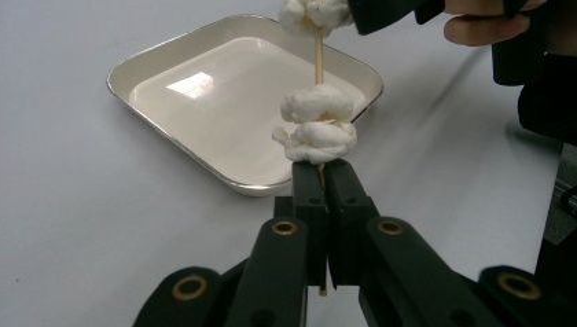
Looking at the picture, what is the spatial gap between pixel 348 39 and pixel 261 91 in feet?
0.42

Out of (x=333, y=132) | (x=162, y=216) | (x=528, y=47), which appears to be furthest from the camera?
(x=528, y=47)

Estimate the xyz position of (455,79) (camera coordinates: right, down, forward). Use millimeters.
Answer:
(151, -77, 269)

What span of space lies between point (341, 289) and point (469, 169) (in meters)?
0.12

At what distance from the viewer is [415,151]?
20.3 cm

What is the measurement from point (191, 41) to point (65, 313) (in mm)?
196

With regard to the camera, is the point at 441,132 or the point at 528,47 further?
the point at 441,132

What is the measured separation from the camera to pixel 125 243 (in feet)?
0.46

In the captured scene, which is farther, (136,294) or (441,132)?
(441,132)

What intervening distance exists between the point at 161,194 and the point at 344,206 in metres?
0.12

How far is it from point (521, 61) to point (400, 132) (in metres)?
0.08

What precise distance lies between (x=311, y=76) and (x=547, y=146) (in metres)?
0.18

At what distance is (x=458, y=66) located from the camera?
0.932ft

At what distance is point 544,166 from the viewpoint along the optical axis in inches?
8.10

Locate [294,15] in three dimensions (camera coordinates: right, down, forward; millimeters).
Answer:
(2, -50, 101)

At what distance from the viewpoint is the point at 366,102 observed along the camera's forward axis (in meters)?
0.23

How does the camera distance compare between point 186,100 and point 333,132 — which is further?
point 186,100

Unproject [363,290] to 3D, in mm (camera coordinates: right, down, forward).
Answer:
(19, 32, 76)

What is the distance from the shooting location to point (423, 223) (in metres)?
0.17

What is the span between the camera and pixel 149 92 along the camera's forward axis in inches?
8.26

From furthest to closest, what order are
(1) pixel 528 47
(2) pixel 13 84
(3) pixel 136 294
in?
1. (2) pixel 13 84
2. (1) pixel 528 47
3. (3) pixel 136 294

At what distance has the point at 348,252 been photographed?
2.97 inches

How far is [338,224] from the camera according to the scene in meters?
0.08
